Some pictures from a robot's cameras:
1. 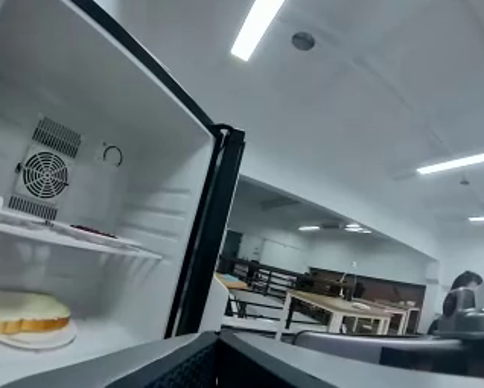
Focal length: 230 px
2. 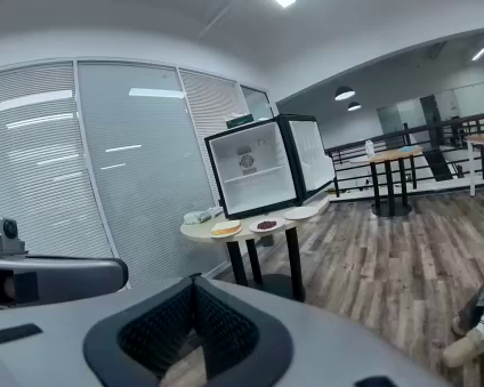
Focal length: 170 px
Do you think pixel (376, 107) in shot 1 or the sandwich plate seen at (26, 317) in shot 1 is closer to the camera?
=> the sandwich plate seen at (26, 317) in shot 1
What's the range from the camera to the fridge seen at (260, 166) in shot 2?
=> 1145 mm
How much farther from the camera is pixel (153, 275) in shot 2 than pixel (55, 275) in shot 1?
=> 915 mm
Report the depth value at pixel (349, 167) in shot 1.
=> 3909 mm
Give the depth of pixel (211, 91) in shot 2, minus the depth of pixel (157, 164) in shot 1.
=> 1642 mm
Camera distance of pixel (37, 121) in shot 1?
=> 305 mm
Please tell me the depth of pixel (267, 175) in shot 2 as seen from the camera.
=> 1157 mm
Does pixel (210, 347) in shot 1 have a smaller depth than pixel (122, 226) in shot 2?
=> yes
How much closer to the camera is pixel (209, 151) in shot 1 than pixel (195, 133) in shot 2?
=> 1359 mm
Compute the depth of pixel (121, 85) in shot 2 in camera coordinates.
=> 1195 mm
